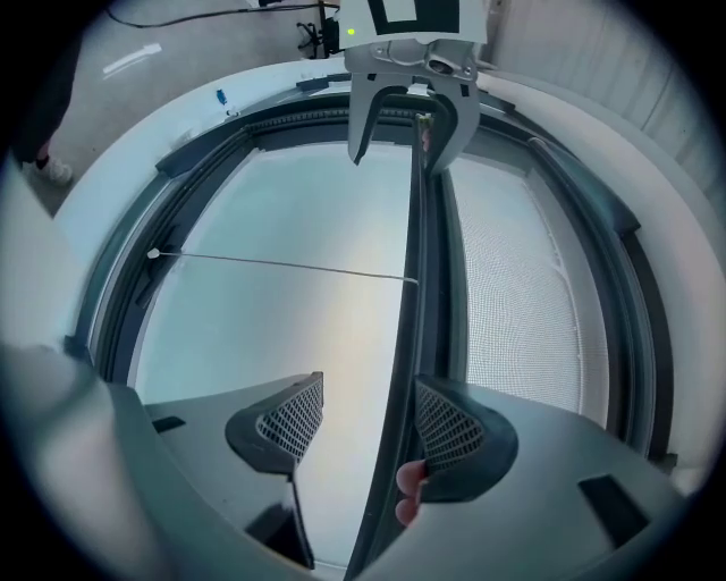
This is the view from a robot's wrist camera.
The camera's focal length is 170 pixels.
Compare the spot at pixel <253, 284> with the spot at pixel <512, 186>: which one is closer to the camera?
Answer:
The spot at pixel <253, 284>.
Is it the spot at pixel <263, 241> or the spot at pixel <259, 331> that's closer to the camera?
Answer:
The spot at pixel <259, 331>.
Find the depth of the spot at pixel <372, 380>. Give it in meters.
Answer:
0.161 meters.
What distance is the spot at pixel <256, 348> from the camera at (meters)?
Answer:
0.174 meters.
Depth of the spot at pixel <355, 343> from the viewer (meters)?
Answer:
0.176 meters.
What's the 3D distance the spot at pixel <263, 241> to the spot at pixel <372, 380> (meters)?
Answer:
0.243 meters.
